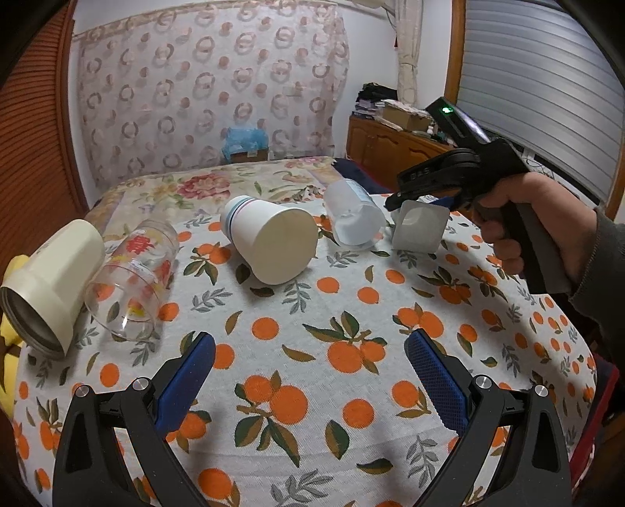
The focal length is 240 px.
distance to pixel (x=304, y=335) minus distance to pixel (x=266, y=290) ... -0.031 m
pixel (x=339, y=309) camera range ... 0.201 m
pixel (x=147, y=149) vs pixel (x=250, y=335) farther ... pixel (x=147, y=149)
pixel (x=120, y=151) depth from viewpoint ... 1.324 m
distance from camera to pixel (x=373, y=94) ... 1.647 m
